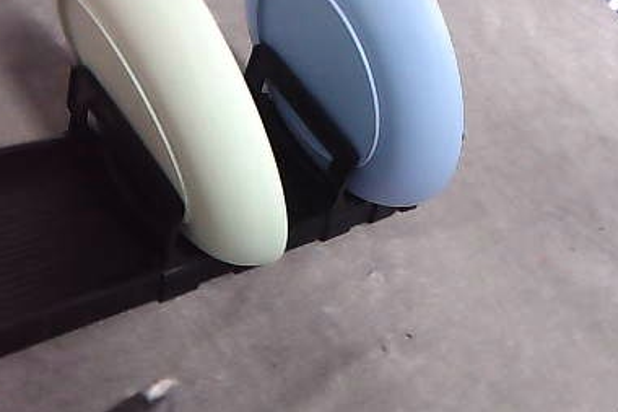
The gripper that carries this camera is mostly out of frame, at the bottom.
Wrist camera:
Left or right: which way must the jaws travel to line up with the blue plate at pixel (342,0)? I'd say left.
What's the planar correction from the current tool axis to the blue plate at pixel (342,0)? Move the gripper 3.2 cm to the left and 4.5 cm up.
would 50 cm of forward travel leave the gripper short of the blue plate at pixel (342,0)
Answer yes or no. no
